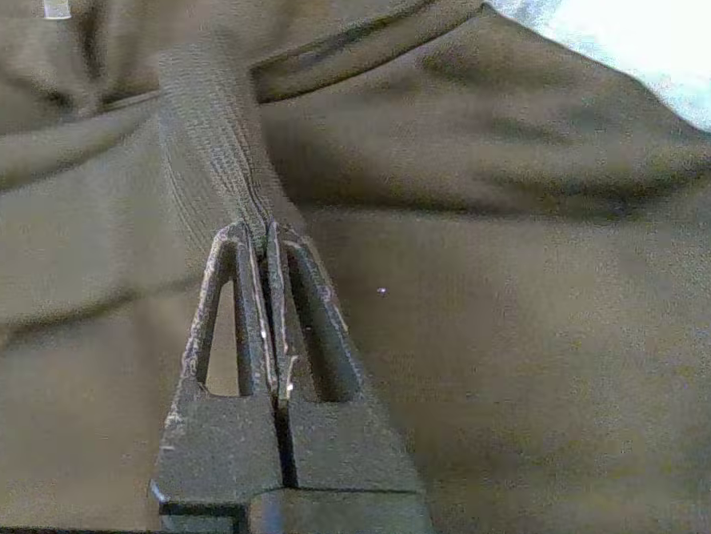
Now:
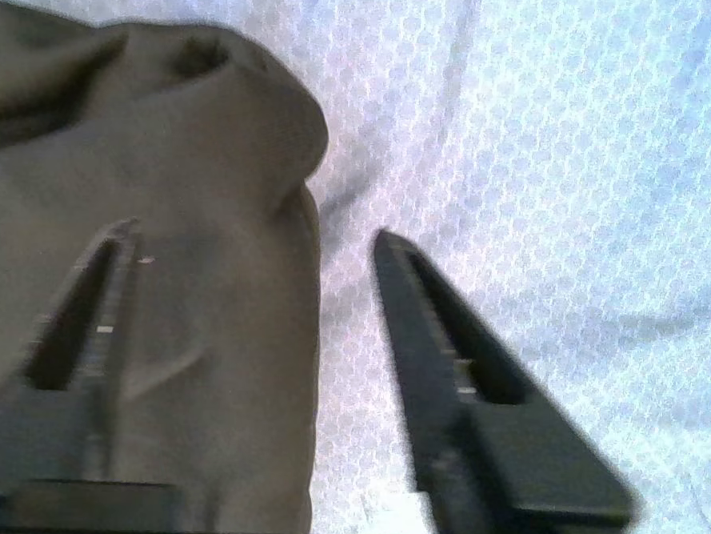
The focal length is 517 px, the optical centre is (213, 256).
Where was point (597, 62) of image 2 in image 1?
out of view
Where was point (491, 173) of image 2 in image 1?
out of view
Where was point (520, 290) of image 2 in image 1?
out of view
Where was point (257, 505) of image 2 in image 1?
out of view
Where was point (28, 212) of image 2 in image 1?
[616, 299]
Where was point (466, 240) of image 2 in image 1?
out of view
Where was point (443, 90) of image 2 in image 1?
out of view
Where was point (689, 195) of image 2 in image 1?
out of view
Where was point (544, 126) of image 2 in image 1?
out of view
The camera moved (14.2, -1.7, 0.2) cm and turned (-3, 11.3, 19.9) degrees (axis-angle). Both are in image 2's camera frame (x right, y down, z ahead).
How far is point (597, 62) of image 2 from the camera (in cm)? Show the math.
Match in image 1: out of view, so can't triangulate
Estimated depth: about 18.4 cm
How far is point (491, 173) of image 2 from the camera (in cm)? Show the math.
Match in image 1: out of view, so can't triangulate
Estimated depth: about 19.3 cm
